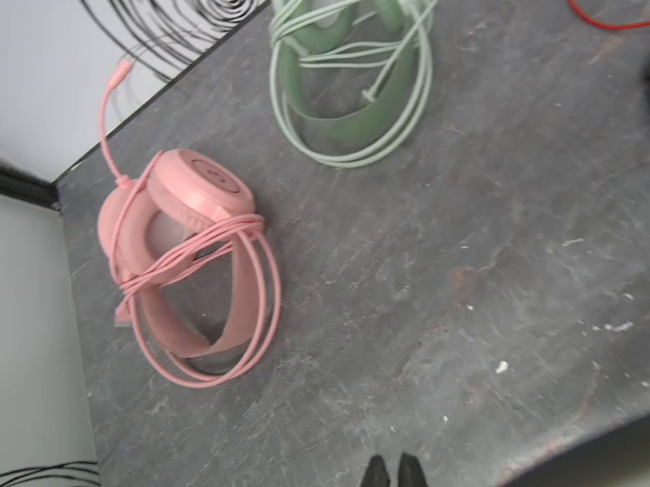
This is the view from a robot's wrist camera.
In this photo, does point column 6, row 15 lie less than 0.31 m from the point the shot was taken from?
Nope
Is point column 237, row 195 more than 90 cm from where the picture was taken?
Nope
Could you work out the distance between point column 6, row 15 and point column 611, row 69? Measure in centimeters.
67.1 cm
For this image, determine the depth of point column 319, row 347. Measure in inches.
14.6 in
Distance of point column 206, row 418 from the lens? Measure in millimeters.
419 mm
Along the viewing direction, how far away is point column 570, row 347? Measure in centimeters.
25.7 cm
